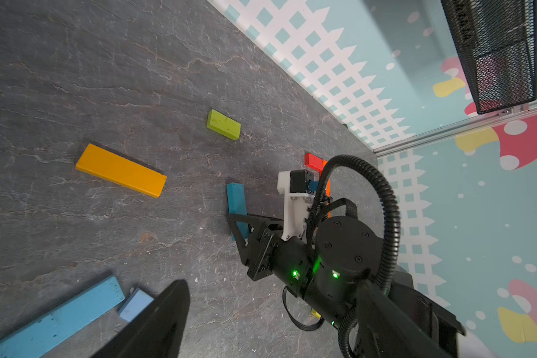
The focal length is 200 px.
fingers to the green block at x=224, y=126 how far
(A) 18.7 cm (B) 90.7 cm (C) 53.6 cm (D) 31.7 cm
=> D
